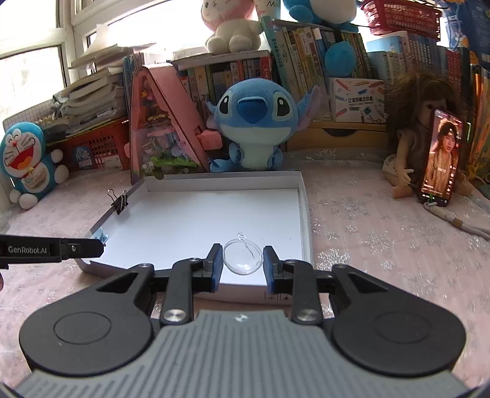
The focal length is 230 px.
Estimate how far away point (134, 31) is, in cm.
55.7
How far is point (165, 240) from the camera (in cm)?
30.3
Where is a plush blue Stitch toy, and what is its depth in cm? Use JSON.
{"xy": [256, 114], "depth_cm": 34.6}
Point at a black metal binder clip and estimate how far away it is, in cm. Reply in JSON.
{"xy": [119, 202], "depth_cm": 34.9}
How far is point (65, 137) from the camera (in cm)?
49.8
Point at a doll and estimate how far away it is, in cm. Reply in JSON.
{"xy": [412, 100], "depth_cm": 29.0}
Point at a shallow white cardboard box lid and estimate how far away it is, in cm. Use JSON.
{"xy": [174, 217], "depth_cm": 35.0}
